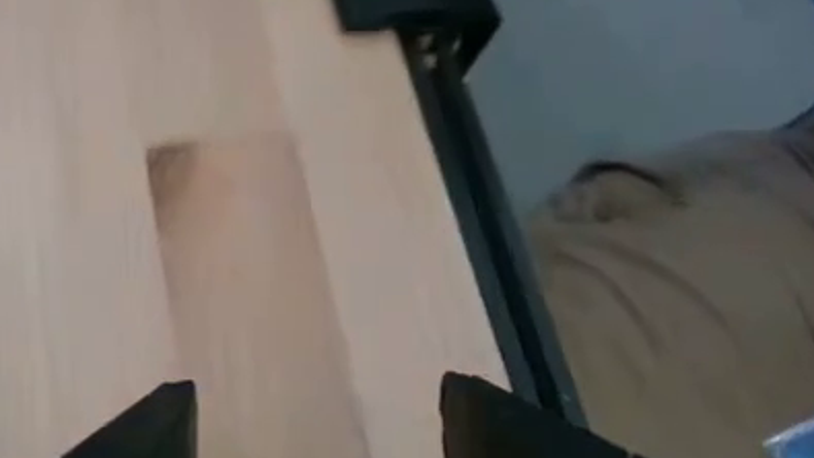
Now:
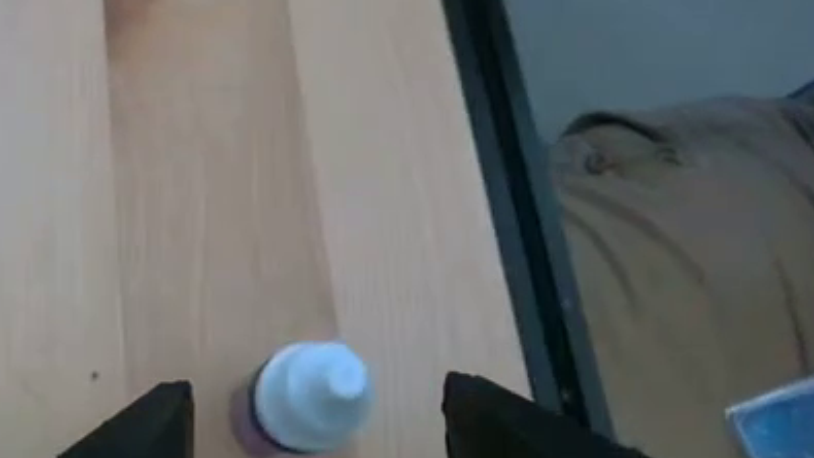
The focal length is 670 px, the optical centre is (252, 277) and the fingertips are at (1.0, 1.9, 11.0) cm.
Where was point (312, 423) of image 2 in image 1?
out of view
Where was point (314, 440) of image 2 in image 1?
out of view
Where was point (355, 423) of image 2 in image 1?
out of view
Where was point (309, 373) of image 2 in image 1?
out of view
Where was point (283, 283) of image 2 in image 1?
[322, 407]
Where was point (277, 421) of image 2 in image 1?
out of view
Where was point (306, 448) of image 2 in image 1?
out of view
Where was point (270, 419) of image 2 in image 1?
out of view
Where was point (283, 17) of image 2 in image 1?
[298, 173]
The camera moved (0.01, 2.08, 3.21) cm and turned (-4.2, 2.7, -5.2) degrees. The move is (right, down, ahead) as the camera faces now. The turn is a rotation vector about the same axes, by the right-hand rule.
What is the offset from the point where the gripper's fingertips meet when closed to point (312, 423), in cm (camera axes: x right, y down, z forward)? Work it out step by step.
In image 1: out of view, so can't triangulate
Estimated depth: about 10.8 cm
Right of the camera = (x - centre x) * depth / focal length = (312 - 252) * 10.8 / 670 = 1.0 cm
Down from the camera = (y - centre y) * depth / focal length = (423 - 277) * 10.8 / 670 = 2.4 cm
From the fingertips = (right, down, depth) - fingertips = (1.0, 2.4, 10.8) - (1.0, 1.9, 11.0) = (0.0, 0.5, -0.2) cm
Between the fingers? yes
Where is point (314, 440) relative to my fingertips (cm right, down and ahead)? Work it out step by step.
In image 1: out of view, so can't triangulate
Estimated depth: about 11.3 cm
Right of the camera = (x - centre x) * depth / focal length = (314 - 252) * 11.3 / 670 = 1.0 cm
Down from the camera = (y - centre y) * depth / focal length = (440 - 277) * 11.3 / 670 = 2.7 cm
From the fingertips = (right, down, depth) - fingertips = (1.0, 2.7, 11.3) - (1.0, 1.9, 11.0) = (0.0, 0.8, 0.3) cm
Between the fingers? yes
